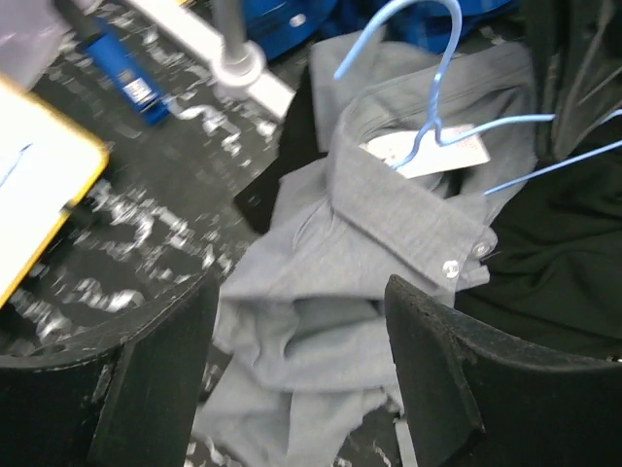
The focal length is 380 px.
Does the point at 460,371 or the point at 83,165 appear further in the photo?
the point at 83,165

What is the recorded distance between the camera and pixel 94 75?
434mm

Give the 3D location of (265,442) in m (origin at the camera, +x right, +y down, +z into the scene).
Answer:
(-0.036, 0.193, 0.355)

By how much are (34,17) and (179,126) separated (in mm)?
197

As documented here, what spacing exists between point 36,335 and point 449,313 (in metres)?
0.443

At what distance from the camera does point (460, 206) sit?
1.010 ft

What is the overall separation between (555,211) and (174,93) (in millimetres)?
437

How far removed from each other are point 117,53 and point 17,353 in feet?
1.085

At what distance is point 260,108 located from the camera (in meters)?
0.431

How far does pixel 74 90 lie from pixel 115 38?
78mm

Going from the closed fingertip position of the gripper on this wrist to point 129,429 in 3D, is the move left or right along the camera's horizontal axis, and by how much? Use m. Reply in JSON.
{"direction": "left", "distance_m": 0.033}

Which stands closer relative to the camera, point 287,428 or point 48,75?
point 287,428

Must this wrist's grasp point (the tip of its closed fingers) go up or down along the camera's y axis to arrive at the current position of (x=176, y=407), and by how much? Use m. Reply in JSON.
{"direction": "down", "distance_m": 0.028}

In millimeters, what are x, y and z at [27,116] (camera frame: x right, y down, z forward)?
(-263, -114, 358)

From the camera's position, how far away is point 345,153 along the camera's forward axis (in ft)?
0.796

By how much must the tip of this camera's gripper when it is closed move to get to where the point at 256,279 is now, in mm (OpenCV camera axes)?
(-29, 9, 95)

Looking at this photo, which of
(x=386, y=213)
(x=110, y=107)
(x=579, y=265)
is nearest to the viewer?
(x=386, y=213)

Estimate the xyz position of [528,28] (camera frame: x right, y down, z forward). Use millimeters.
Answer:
(160, -148, 269)

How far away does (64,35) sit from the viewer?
0.438 metres

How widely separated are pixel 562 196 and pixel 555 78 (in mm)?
178

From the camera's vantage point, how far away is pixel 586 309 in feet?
1.190

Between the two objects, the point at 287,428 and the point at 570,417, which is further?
the point at 287,428

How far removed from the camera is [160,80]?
435 millimetres

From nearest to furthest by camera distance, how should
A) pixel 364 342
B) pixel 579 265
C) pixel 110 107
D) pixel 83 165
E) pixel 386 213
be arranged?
1. pixel 386 213
2. pixel 364 342
3. pixel 579 265
4. pixel 83 165
5. pixel 110 107

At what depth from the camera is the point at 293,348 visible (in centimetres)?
29.1

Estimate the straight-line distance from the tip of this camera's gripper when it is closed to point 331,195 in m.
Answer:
0.103

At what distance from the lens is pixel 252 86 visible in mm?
413
